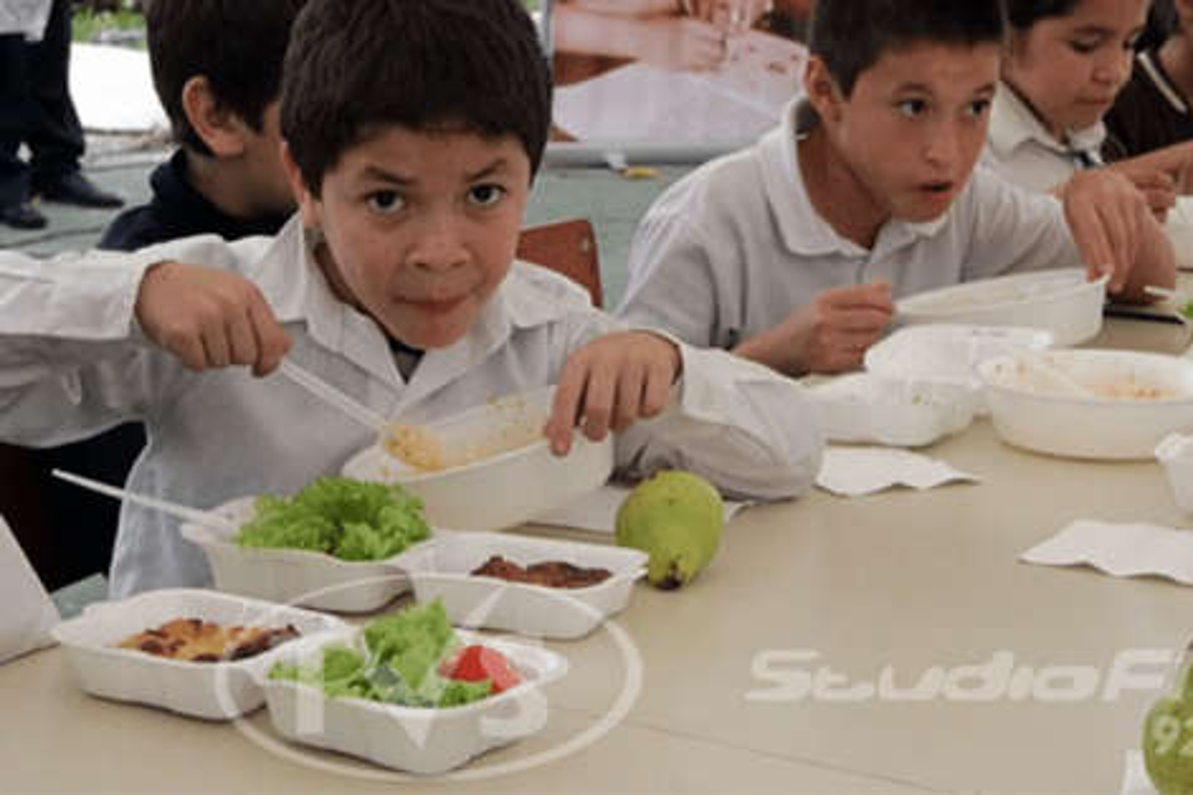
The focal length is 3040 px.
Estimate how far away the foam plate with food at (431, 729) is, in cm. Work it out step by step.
Edges: (258, 679), (551, 683)
Physical span ≈ 13.3 cm
Span in the image = √((551 − 258)² + (683 − 679)²) = 293 px
Distance from the camera = focal length × physical span ÷ span in the image = 3040 × 13.3 ÷ 293 = 138.0 cm
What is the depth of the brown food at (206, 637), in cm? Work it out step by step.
Edges: (114, 644), (299, 633)
Physical span ≈ 8.9 cm
Span in the image = √((299 − 114)² + (644 − 633)²) = 185 px
Distance from the camera = focal length × physical span ÷ span in the image = 3040 × 8.9 ÷ 185 = 146.2 cm
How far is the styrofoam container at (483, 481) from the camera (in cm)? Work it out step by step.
Edges: (342, 472), (613, 445)
Physical span ≈ 14.8 cm
Span in the image = √((613 − 342)² + (472 − 445)²) = 272 px
Distance from the camera = focal length × physical span ÷ span in the image = 3040 × 14.8 ÷ 272 = 165.4 cm
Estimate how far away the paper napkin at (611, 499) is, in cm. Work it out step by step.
Edges: (539, 518), (733, 518)
Physical span ≈ 10.9 cm
Span in the image = 733 − 539 = 194 px
Distance from the camera = focal length × physical span ÷ span in the image = 3040 × 10.9 ÷ 194 = 170.8 cm
